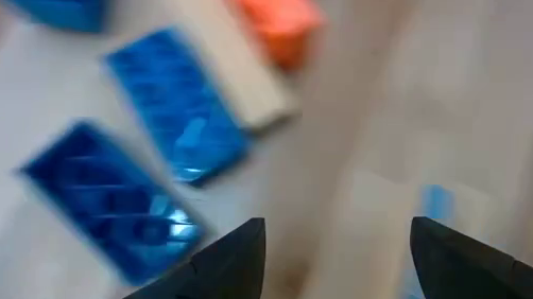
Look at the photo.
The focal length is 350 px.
Question: Along its longest axis, how long is the blue block seen at (107, 196)? Roughly is fine. Spell it out.
Answer: seven centimetres

Question: Hey, how wide's the blue block seen at (107, 196)? Roughly is fine. Spell it out.
Answer: three centimetres

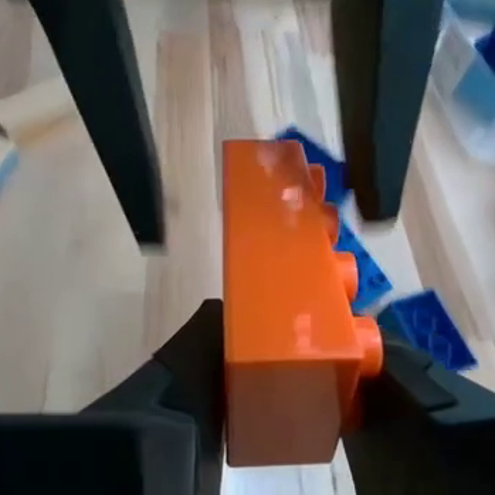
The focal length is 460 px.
Question: Along its longest axis, how long is the studded orange plastic block seen at (301, 348)? Roughly is fine. Spell it out.
Answer: seven centimetres

Question: Hey, how wide's the studded orange plastic block seen at (301, 348)? Roughly is fine. Spell it out.
Answer: two centimetres

